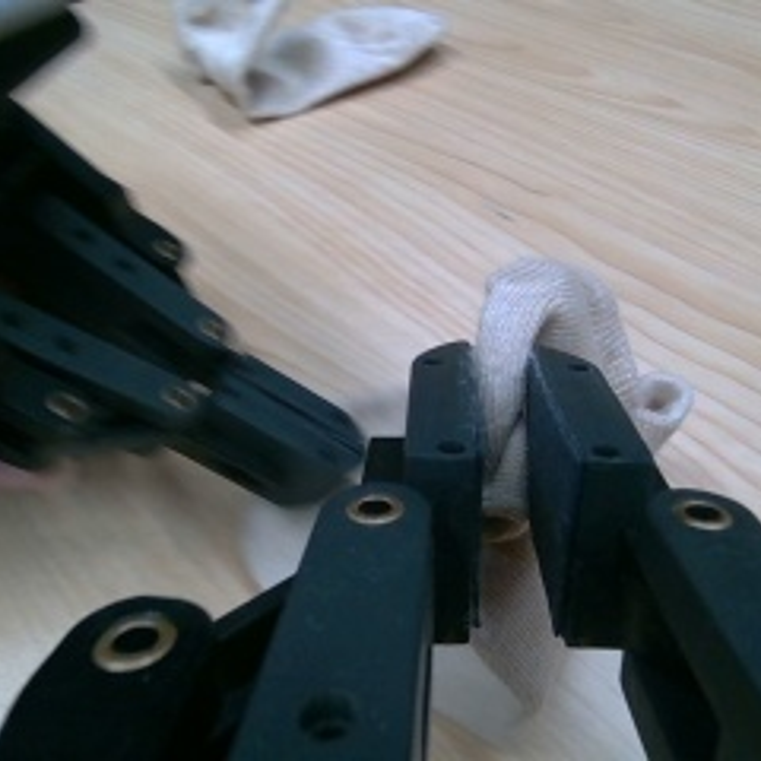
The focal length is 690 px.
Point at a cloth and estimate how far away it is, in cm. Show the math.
Pixel: (283, 71)
Endpoints: (191, 60), (416, 60)
Apparent size = 416 - 191 = 225 px
Actual size ≈ 10.6 cm
Distance from the camera = focal length · actual size / apparent size = 690 · 10.6 / 225 = 32.5 cm
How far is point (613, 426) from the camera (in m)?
0.08
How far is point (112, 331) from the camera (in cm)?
15.3
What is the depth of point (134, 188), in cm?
27.9
